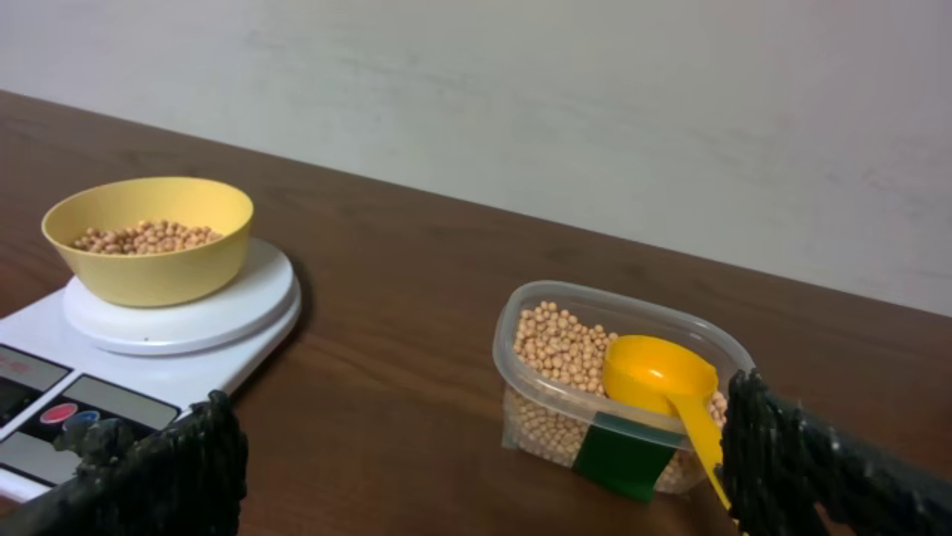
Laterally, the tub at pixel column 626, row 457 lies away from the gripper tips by 85 millimetres to the right.
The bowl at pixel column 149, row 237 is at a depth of 352 millimetres.
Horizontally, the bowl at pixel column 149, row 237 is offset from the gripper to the left.
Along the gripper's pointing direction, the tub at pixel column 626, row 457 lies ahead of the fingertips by 127 millimetres.
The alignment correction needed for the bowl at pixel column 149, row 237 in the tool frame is 239 millimetres to the left and 56 millimetres down.
